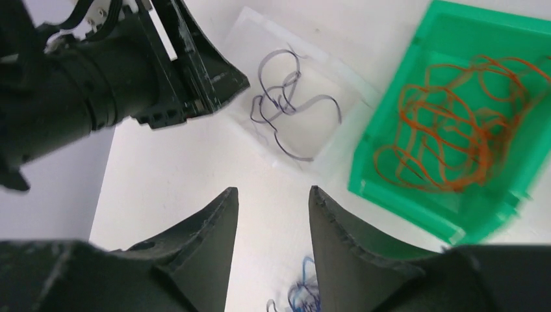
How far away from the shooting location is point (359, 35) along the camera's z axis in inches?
12.76

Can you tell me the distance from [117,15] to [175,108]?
0.070 m

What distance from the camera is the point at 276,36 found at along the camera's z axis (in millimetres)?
372

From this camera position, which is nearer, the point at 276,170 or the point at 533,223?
the point at 533,223

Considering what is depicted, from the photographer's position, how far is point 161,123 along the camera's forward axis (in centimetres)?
22.8

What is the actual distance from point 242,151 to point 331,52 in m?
0.170

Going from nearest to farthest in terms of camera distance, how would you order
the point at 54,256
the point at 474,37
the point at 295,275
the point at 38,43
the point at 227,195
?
the point at 54,256 → the point at 227,195 → the point at 38,43 → the point at 474,37 → the point at 295,275

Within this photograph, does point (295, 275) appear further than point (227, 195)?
Yes

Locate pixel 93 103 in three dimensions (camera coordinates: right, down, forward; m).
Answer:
(-0.111, -0.032, 0.174)

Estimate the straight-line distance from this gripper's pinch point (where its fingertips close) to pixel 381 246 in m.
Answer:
0.084

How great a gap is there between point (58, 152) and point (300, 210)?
1.493ft

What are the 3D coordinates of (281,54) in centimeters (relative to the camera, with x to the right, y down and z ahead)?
(1.2, -13.0, 36.6)

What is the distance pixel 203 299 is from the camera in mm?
77

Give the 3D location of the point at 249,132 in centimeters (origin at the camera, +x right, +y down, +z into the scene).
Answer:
(-3.0, -3.0, 38.1)

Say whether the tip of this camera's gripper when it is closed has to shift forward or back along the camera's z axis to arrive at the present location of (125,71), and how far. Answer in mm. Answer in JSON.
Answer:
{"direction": "forward", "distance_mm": 36}

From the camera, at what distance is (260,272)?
1.200 ft

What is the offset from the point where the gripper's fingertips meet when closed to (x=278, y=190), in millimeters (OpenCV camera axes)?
(9, 27, 209)

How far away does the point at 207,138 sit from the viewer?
41.4 centimetres

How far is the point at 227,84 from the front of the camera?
0.245 m

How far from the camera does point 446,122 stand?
0.907 feet

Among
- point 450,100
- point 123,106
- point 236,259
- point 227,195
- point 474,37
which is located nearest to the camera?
point 227,195

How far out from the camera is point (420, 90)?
27.7 centimetres

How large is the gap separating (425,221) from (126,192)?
46.5 centimetres

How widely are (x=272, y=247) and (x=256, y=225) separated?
3.5 centimetres

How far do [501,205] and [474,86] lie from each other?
0.127 metres

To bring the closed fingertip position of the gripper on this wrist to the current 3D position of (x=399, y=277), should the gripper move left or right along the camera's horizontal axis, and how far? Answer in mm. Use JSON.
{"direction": "right", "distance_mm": 22}

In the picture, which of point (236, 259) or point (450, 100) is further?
point (236, 259)
